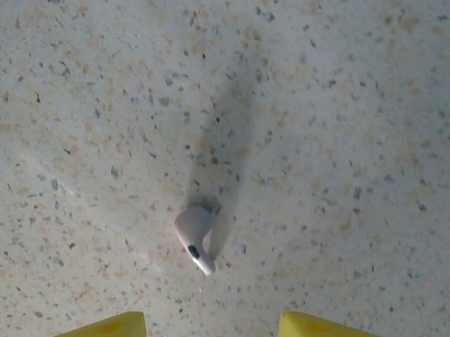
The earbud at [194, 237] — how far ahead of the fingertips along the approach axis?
4.9 centimetres in the pointing direction.
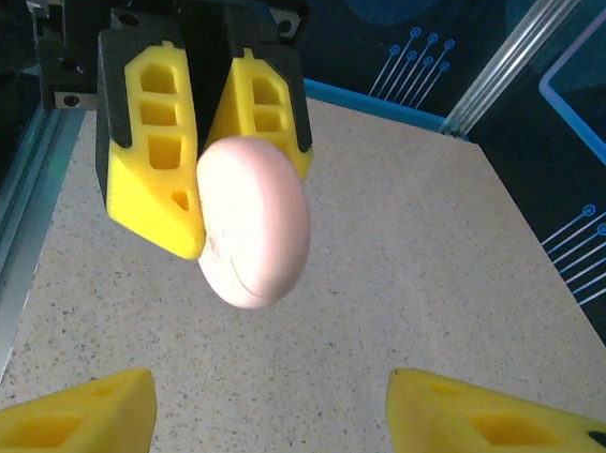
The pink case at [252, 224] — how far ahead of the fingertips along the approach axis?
2.9 centimetres in the pointing direction.
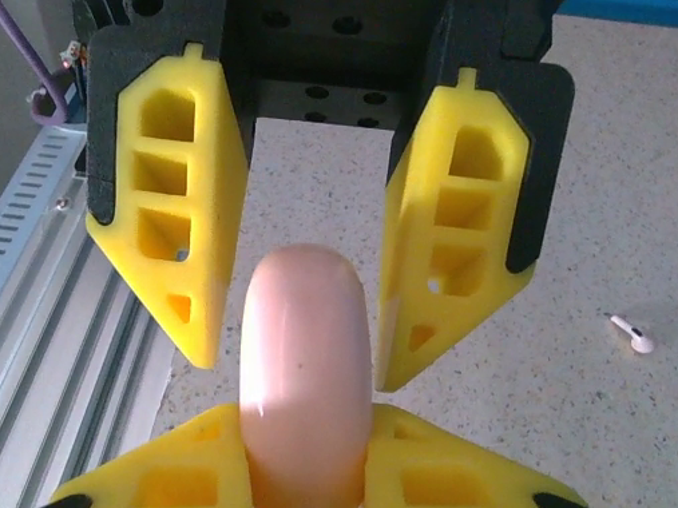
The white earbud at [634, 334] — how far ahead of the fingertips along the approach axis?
22.2 centimetres in the pointing direction.
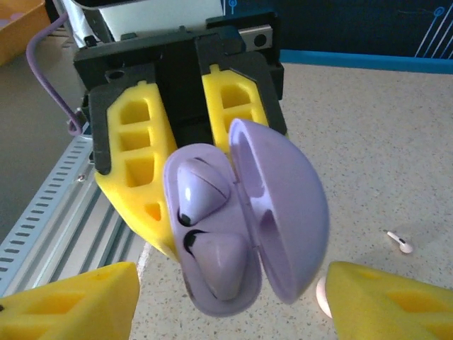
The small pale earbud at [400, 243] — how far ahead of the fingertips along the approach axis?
18.7 centimetres in the pointing direction.
